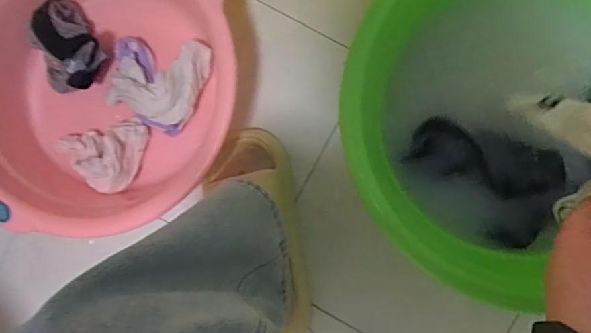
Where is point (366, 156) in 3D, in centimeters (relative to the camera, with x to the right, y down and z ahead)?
(6.9, -1.0, 49.2)

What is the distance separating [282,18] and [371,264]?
330mm

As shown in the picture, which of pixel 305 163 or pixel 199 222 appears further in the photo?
pixel 305 163

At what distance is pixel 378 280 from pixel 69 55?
1.558ft

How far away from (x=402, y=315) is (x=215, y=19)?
0.416m

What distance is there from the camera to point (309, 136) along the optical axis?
0.650 m

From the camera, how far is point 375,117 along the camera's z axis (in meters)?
0.510

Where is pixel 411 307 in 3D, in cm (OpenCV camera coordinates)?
(14.5, 17.6, 63.3)

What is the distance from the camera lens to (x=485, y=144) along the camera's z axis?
56.3 centimetres

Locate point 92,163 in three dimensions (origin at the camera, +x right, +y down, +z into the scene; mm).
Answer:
(-248, -4, 618)

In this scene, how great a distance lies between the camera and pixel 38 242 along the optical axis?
0.632 meters

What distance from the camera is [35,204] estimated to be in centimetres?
56.7

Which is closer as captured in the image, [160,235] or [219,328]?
[219,328]

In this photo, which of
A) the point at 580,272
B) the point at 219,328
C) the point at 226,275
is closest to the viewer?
the point at 219,328

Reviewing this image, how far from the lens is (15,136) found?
2.053 ft

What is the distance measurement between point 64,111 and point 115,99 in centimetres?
13.7

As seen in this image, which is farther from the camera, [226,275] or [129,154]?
[129,154]

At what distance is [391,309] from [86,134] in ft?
1.464

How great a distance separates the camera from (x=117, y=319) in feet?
0.693

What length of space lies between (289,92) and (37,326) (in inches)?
19.18

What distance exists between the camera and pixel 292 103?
2.130 ft

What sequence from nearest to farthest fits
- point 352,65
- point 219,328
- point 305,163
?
1. point 219,328
2. point 352,65
3. point 305,163

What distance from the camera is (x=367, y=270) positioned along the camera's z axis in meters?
0.637
